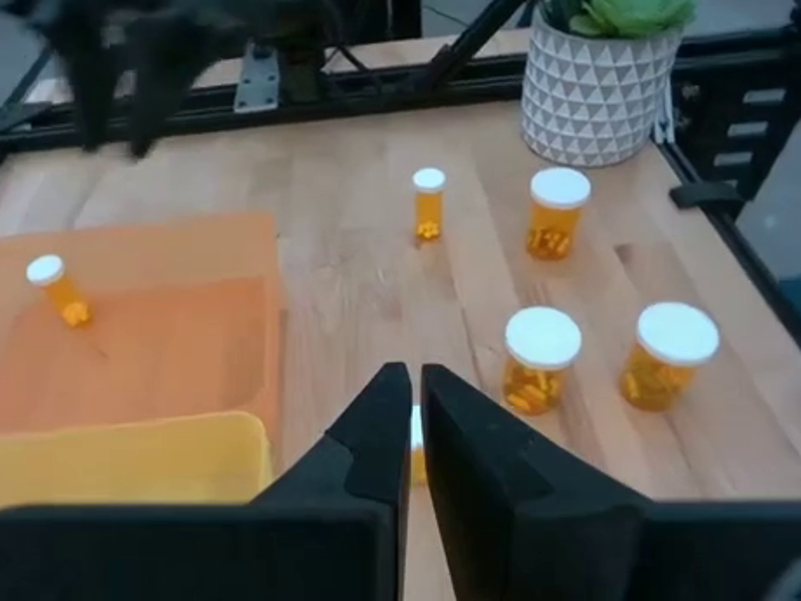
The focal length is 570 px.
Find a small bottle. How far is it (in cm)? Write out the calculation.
Position in the image: (544, 331)
Edge pixels: (508, 359), (572, 361)
Apparent size = sqrt((572 - 508)^2 + (361 - 359)^2) = 64 px
True size: about 3.7 cm
Depth = focal length * true size / apparent size = 570 * 3.7 / 64 = 33.0 cm
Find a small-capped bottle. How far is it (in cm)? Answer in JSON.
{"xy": [49, 277], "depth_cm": 42.6}
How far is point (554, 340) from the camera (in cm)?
34.0
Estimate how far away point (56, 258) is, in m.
0.433
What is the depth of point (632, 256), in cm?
46.8
